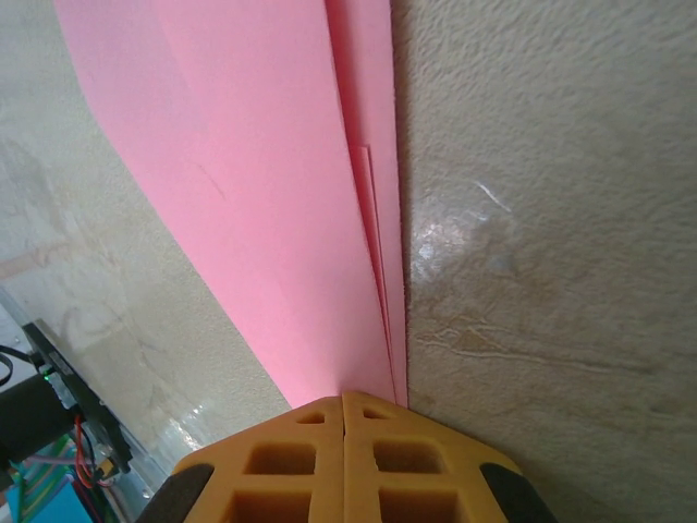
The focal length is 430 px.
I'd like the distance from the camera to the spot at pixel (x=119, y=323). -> 20.1 cm
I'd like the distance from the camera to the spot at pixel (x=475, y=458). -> 6.5 cm
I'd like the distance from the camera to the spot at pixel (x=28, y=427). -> 35.9 cm
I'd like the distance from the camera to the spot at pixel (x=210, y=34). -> 7.2 cm
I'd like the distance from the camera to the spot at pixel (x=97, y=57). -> 10.3 cm
